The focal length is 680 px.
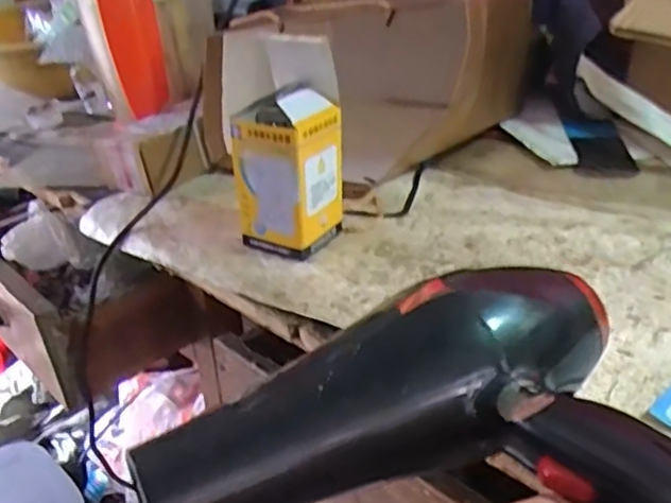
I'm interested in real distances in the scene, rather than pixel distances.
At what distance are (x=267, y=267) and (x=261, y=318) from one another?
0.059 metres

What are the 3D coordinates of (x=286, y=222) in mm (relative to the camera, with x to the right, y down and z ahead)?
(-41, -24, 572)

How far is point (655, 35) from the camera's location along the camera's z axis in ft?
2.117

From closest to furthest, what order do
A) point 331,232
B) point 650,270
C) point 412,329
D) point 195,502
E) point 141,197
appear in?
point 195,502
point 412,329
point 650,270
point 331,232
point 141,197

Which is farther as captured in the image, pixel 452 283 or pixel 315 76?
pixel 315 76

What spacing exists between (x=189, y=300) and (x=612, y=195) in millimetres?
456

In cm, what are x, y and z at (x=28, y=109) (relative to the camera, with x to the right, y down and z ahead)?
(-45.0, -20.8, 100.1)

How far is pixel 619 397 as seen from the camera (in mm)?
416

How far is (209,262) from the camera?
59.2 centimetres

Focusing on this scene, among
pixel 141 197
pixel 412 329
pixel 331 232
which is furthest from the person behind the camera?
pixel 141 197

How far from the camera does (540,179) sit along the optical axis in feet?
2.256

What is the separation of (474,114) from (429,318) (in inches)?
16.18

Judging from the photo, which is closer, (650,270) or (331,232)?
(650,270)

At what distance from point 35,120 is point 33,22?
12.19 inches

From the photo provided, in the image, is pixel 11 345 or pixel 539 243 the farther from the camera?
pixel 11 345

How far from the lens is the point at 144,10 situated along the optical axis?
2.513 ft

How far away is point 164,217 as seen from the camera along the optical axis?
26.44 inches

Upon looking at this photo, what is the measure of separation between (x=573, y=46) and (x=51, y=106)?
0.729 m

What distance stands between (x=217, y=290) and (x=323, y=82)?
0.634 feet

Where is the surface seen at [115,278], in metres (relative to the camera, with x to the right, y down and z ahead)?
(-0.239, 0.029, 0.742)

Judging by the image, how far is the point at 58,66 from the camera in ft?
3.423

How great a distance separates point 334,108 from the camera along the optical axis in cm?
56.7

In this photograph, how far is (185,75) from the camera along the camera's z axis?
0.864 metres
